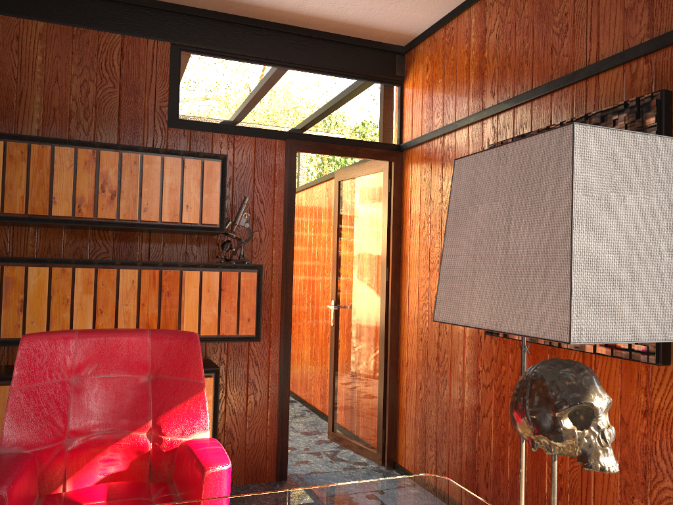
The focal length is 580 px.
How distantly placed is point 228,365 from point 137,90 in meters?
1.53

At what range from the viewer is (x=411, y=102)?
11.5ft

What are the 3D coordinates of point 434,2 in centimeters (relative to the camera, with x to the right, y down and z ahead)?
(50, -129, 301)

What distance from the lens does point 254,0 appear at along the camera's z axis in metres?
3.04

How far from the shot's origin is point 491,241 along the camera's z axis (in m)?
0.86

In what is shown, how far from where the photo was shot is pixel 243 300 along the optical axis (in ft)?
9.49

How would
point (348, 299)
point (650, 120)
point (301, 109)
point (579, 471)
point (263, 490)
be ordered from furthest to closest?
point (348, 299), point (301, 109), point (263, 490), point (579, 471), point (650, 120)

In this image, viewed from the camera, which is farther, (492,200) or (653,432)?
(653,432)

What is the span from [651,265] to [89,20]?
9.87 ft

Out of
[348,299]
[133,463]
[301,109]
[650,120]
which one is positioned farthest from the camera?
[348,299]

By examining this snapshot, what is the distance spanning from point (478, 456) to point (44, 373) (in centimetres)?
193

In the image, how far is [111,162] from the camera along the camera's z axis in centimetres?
269

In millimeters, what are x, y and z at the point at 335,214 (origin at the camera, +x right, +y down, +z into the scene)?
(-7, -269, 4155)

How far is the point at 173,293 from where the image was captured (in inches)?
109

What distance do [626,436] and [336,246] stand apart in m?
2.46

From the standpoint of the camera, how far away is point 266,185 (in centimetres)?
328

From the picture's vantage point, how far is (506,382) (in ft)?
8.48

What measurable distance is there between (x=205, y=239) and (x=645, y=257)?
264 cm

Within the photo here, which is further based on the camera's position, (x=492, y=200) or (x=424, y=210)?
(x=424, y=210)

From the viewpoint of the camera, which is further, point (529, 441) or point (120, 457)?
point (120, 457)

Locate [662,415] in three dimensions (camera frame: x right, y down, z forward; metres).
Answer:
(1.04, 0.52, 1.86)

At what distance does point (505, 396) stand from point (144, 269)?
175cm

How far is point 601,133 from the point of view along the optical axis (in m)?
0.75
